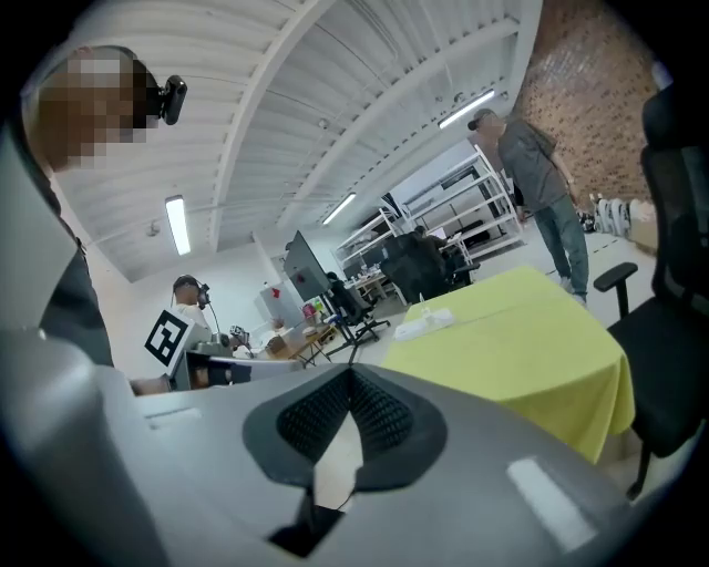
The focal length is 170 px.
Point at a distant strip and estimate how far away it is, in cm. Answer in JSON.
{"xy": [427, 321], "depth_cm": 53.0}
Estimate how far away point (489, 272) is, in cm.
222.8
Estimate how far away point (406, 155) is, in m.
3.19
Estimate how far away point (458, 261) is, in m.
2.12
